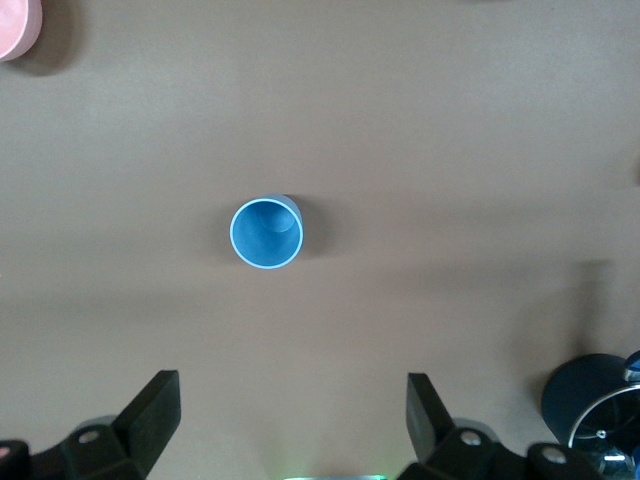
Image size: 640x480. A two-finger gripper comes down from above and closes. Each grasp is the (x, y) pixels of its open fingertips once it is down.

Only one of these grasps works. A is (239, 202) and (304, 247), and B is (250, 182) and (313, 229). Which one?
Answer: A

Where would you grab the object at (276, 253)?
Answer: [[235, 208], [304, 247]]

